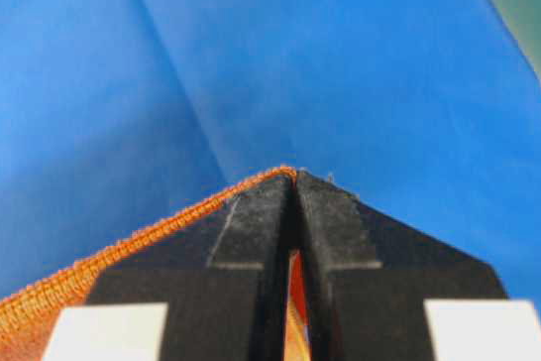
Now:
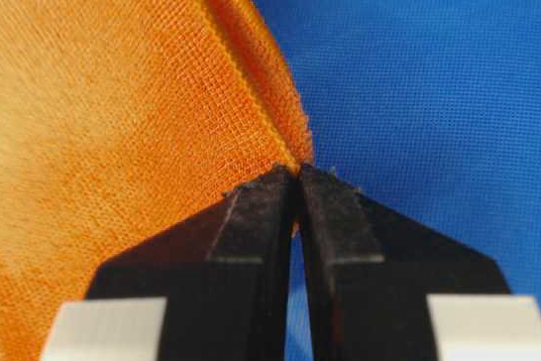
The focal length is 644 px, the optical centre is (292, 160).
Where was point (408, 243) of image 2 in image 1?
on the gripper
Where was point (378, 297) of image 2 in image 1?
on the gripper
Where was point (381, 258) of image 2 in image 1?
on the gripper
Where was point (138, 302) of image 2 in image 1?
on the gripper
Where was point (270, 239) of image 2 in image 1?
on the gripper
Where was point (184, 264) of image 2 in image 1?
on the gripper
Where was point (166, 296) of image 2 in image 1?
on the gripper
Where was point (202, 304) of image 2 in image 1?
on the gripper
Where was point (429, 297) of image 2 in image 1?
on the gripper
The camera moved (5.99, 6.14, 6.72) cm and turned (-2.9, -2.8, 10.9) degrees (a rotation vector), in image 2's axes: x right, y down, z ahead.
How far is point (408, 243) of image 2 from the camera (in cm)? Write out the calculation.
In image 1: it moves with the camera, so can't triangulate
Estimated depth: about 9.7 cm
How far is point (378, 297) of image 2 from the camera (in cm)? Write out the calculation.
In image 1: it moves with the camera, so can't triangulate
Estimated depth: about 7.9 cm
